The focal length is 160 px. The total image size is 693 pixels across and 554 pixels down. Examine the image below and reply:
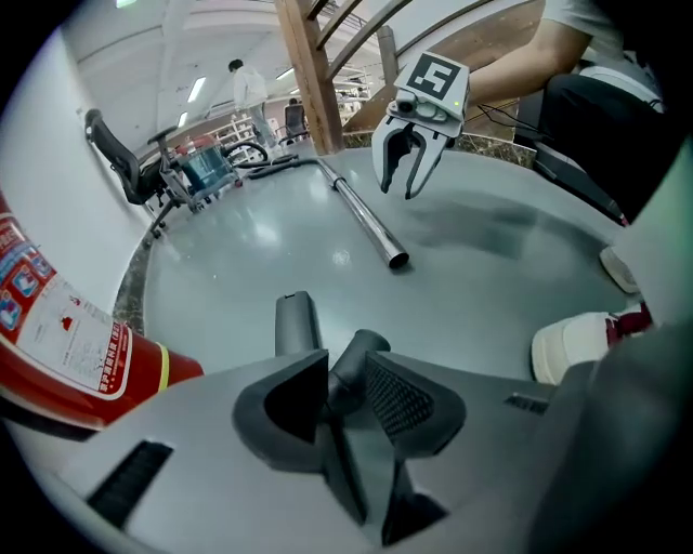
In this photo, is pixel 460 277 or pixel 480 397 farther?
pixel 460 277

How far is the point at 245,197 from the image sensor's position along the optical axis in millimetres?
672

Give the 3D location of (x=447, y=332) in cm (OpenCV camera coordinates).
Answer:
(11.3, 6.6, 16.2)

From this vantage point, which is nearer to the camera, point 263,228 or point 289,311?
point 289,311

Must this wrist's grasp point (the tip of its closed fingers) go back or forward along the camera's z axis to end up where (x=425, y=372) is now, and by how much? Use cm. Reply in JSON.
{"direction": "back", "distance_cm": 4.4}

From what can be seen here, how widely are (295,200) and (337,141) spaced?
79.8 centimetres

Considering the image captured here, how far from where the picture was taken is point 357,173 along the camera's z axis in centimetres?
54.8

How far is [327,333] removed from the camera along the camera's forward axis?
7.37 inches

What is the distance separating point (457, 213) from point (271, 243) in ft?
1.338

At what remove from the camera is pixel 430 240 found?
0.853 feet

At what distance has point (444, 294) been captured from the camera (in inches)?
7.58

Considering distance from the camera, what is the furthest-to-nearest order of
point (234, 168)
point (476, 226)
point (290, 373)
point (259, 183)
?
point (234, 168) > point (259, 183) > point (476, 226) > point (290, 373)

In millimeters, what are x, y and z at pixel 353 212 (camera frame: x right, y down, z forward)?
(14, -137, 348)

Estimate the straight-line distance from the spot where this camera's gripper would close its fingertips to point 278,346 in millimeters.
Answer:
104

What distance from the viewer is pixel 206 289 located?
277 mm

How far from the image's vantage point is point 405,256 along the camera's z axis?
24.5cm

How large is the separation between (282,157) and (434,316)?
1.537m

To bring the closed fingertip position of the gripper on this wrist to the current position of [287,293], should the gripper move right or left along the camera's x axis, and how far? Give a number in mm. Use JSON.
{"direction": "left", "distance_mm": 98}

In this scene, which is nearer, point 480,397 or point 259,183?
point 480,397

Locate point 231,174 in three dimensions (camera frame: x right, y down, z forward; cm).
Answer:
(-79.3, -68.1, 87.2)

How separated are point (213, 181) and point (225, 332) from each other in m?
1.169

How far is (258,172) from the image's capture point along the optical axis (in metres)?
0.934

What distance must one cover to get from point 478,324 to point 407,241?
0.166 meters

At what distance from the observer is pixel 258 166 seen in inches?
40.19

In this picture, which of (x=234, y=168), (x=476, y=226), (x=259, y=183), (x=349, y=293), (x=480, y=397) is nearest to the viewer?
(x=480, y=397)

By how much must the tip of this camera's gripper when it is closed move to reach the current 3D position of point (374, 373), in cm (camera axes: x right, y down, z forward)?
(0.9, 0.9, -1.9)

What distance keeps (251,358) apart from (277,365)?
0.153m
